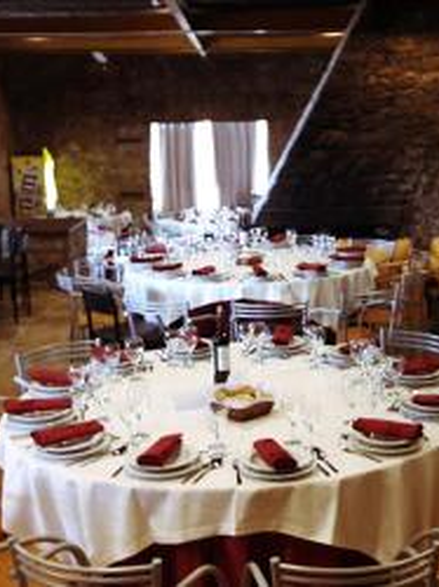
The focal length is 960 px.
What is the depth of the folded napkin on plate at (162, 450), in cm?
336.7
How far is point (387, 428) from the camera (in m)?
3.527
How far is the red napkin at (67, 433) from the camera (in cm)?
354.3
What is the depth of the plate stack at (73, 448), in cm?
347.9
